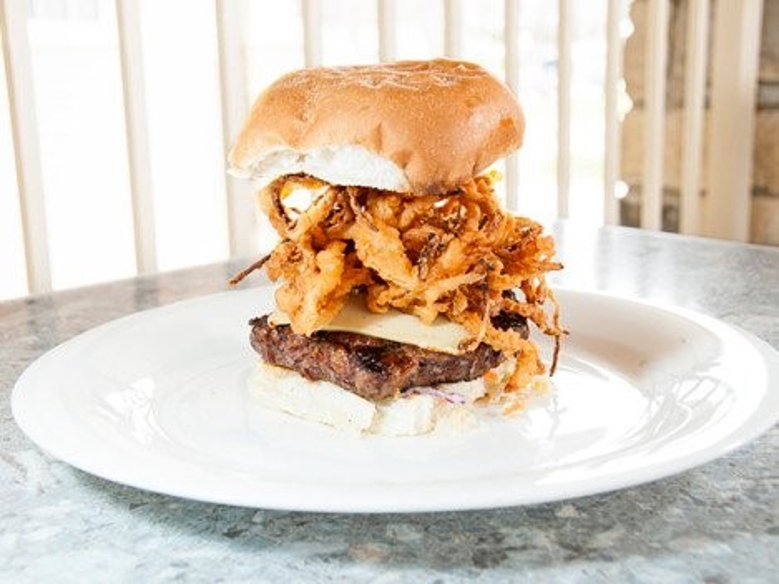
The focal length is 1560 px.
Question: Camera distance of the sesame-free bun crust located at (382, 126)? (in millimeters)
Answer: 582 mm

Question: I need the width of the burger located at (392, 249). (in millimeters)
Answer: 120 mm

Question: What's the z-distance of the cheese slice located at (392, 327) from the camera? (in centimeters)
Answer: 60.2 cm

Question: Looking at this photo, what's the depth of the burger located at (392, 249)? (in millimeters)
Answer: 591 mm

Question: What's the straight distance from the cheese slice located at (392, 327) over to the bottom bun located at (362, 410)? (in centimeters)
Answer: 3.5 cm

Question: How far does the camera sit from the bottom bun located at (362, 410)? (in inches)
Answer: 23.3 in

